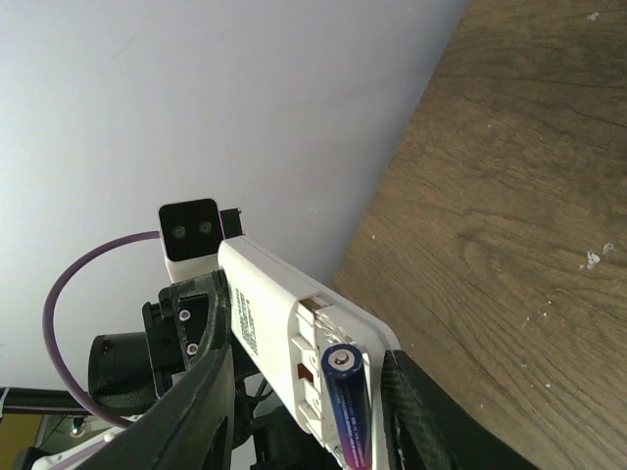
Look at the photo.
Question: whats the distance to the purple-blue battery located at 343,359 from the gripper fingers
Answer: 0.3 in

